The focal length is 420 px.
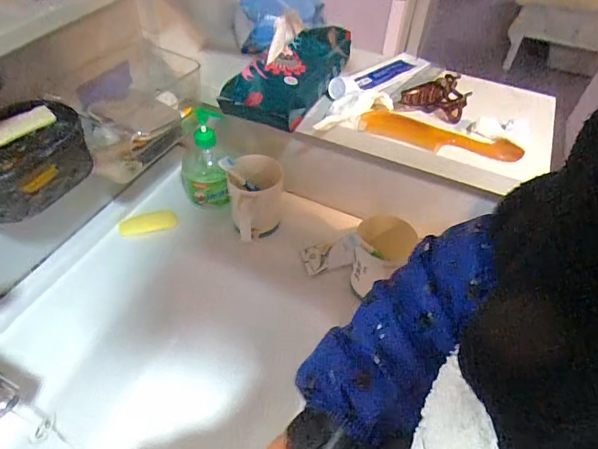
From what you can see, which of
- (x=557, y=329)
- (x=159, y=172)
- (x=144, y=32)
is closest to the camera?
(x=557, y=329)

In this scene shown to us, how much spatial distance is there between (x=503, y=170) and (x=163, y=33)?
49.8 cm

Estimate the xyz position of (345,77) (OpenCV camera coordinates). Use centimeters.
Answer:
(6.7, -21.2, 60.2)

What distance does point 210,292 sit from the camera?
64.2cm

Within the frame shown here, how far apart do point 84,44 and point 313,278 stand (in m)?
0.44

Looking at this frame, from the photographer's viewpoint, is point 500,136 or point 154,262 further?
point 154,262

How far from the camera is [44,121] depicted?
0.45 m

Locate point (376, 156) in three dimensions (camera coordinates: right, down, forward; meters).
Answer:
(0.107, -0.095, 0.582)

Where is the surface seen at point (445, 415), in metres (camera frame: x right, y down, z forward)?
(0.081, 0.105, 0.231)

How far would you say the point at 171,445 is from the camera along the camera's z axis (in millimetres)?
574

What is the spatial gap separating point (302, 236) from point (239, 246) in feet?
0.33

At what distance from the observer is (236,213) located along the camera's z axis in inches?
23.89

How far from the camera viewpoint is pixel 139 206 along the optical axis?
2.152 ft

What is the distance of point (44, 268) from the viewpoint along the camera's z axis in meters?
0.58

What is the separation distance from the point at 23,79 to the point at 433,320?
1.755 feet

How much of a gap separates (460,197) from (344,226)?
0.618 ft

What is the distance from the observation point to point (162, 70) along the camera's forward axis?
627 mm

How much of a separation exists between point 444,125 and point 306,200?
0.795ft

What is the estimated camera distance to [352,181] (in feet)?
2.11

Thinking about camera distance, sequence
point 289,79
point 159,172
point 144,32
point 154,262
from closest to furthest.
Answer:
point 289,79
point 144,32
point 154,262
point 159,172

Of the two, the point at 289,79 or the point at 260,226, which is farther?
the point at 260,226

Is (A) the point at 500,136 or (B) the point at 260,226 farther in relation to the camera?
(B) the point at 260,226

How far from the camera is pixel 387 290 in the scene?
1.141ft
